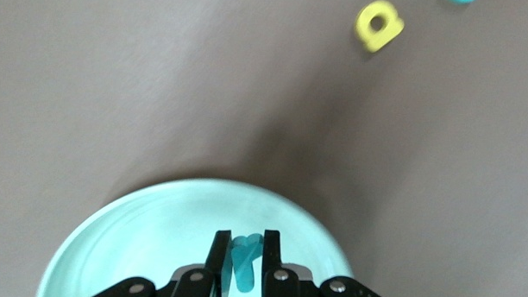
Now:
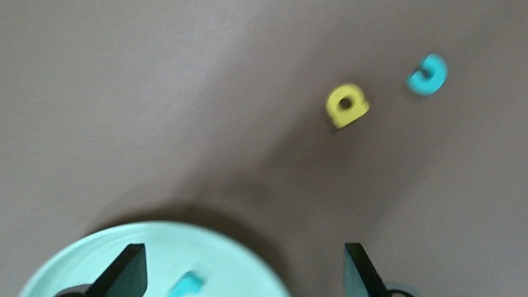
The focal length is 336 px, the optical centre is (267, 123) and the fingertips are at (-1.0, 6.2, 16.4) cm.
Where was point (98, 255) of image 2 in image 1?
[122, 229]
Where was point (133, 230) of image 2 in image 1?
[158, 194]
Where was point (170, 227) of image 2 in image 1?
[203, 186]
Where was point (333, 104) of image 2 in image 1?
[363, 25]
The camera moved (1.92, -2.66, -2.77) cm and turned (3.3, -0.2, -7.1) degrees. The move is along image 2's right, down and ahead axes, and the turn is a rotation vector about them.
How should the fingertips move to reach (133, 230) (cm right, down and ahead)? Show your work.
Same point in image 1: (158, 194)
Lens distortion: small
Without the rotation = (158, 194) rotated by (-3.3, 0.2, 7.1) degrees = (149, 200)
Parallax in y = 200 - 230 = -30 px
Pixels from centre = 200 - 123 = 77 px
Depth = (focal length * move down - pixels from centre * move ahead) / parallax = (336 * (-2.66) - 77 * (-2.77)) / (-30) = (-893.76 - (-213.29)) / (-30) = -680.47 / (-30) = 22.7 cm
Right of the camera = (x - centre x) * depth / focal length = (133 - 267) * 22.7 / 336 = -9.1 cm
Down from the camera = (y - centre y) * depth / focal length = (230 - 123) * 22.7 / 336 = 7.2 cm
Offset = (right, down, depth) - fingertips = (-9.1, 7.2, 22.7) - (-1.0, 6.2, 16.4) = (-8.1, 1.0, 6.3) cm
Between the fingers? no
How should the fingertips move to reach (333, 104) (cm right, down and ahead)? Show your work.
Same point in image 1: (363, 25)
Lens distortion: small
Without the rotation = (363, 25) rotated by (-3.3, 0.2, 7.1) degrees = (373, 58)
Parallax in y = 58 - 104 = -46 px
Pixels from centre = 58 - 123 = -65 px
Depth = (focal length * move down - pixels from centre * move ahead) / parallax = (336 * (-2.66) - (-65) * (-2.77)) / (-46) = (-893.76 - 180.05) / (-46) = -1073.81 / (-46) = 23.3 cm
Right of the camera = (x - centre x) * depth / focal length = (333 - 267) * 23.3 / 336 = 4.6 cm
Down from the camera = (y - centre y) * depth / focal length = (104 - 123) * 23.3 / 336 = -1.3 cm
Offset = (right, down, depth) - fingertips = (4.6, -1.3, 23.3) - (-1.0, 6.2, 16.4) = (5.6, -7.5, 6.9) cm
Between the fingers? no
